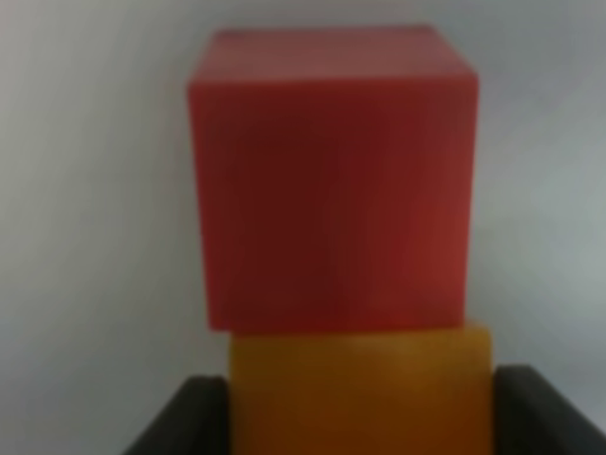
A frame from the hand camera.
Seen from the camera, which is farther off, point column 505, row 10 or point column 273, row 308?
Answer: point column 505, row 10
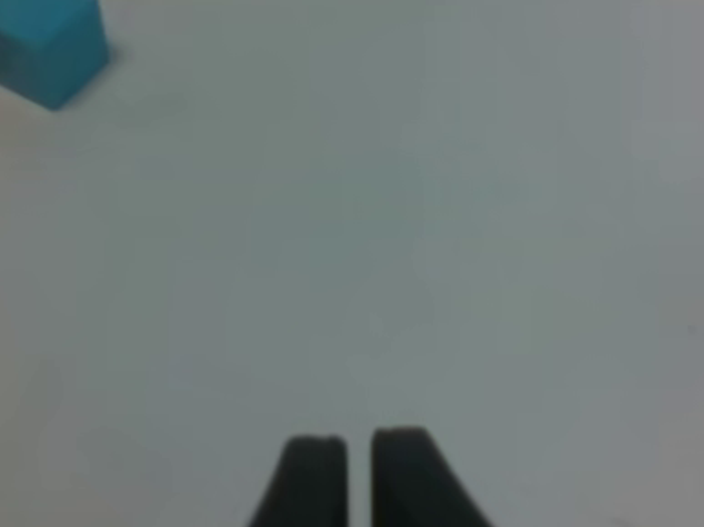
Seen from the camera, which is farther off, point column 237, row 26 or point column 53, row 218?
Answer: point column 237, row 26
